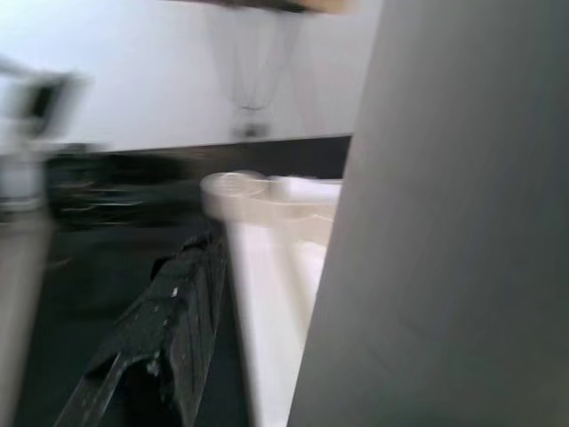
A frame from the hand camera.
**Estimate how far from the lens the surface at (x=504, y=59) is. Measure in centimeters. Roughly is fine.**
Its depth is about 7 cm.

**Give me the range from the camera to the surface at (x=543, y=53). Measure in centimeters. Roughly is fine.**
5 cm.

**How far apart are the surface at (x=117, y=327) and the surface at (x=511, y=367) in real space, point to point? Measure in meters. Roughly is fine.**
About 0.07 m, straight-line.

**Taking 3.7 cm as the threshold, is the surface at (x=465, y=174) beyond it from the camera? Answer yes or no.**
Yes

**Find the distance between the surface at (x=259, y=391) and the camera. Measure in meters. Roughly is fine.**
Depth: 0.23 m.

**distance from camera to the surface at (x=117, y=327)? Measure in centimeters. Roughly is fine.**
That's 7 cm.

